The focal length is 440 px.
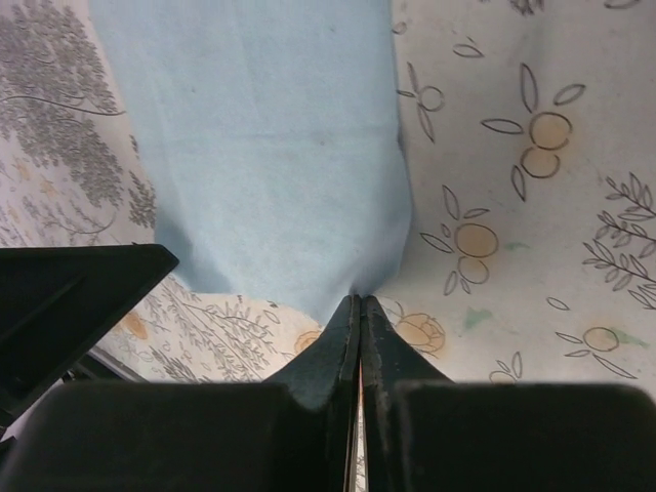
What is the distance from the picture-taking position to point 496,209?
0.386 ft

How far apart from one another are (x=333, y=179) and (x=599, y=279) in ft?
0.276

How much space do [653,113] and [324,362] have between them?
0.086 metres

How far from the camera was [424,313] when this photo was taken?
0.148m

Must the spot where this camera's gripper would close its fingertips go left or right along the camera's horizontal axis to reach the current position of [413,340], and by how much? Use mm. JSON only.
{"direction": "right", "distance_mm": 19}

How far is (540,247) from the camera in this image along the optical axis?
0.114 meters

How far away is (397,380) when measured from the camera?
7.9 cm

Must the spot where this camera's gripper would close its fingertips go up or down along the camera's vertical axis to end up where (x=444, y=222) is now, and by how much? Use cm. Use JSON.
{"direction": "up", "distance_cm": 2.7}

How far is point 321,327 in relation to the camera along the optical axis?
0.187m

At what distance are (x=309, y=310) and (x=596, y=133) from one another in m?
0.125

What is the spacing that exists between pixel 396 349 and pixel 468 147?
2.25 inches

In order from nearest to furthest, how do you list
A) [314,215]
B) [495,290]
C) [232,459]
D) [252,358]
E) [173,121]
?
[232,459]
[495,290]
[314,215]
[173,121]
[252,358]

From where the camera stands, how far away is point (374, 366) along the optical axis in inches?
3.39

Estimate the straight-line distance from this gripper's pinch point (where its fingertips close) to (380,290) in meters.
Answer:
0.011

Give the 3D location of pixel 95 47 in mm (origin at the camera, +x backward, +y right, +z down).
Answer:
(-198, -99, -85)

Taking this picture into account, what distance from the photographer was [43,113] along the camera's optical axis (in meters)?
0.254

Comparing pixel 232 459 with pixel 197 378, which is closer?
pixel 232 459

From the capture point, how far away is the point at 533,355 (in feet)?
0.424

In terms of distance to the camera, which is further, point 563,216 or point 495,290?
point 495,290

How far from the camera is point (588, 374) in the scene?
0.121 m

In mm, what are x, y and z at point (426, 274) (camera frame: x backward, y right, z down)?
(-141, 32, 9)

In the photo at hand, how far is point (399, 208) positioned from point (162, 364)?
0.239m

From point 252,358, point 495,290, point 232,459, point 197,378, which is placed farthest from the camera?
point 197,378

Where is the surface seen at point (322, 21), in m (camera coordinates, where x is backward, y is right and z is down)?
(-0.126, -0.001, -0.064)

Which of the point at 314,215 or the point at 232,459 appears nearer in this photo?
the point at 232,459

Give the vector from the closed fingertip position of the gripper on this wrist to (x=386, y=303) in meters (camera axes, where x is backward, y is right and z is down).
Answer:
(-0.009, 0.010, 0.001)

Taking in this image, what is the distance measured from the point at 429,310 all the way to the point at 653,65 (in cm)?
9.1
